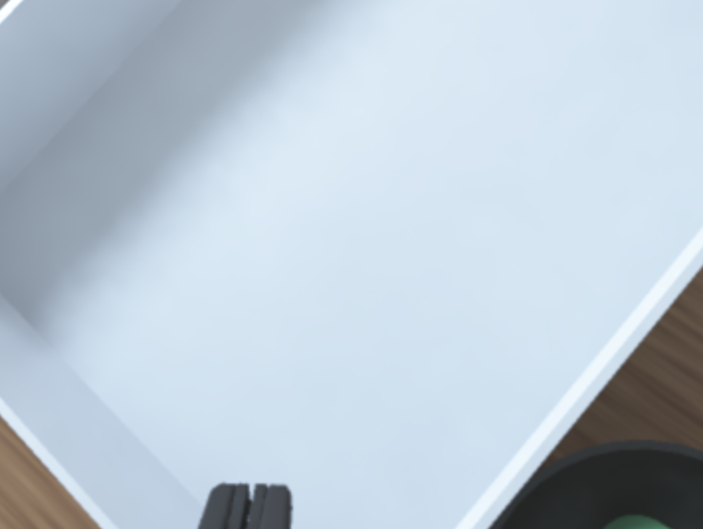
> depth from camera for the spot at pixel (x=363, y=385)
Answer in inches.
11.6 in
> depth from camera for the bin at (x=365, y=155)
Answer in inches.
12.4 in
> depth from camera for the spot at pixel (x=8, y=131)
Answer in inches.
12.7 in
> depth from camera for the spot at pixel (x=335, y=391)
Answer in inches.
11.7 in
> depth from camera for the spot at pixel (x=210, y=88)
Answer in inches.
13.2 in
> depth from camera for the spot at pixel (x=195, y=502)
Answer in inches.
11.6 in
